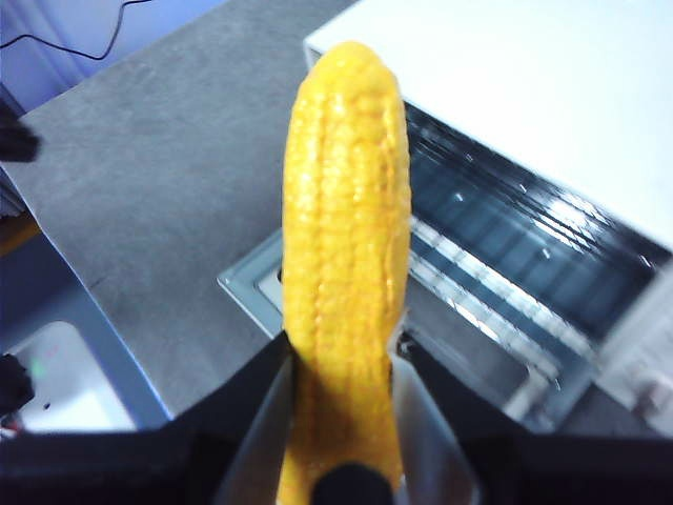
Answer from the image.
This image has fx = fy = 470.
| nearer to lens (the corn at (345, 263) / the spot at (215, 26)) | corn at (345, 263) |
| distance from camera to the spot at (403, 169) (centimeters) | 11 |
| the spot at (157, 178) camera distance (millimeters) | 584 |
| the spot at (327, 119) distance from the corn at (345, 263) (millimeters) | 33 |
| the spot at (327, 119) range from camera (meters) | 0.11 |
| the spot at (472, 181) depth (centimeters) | 50 |
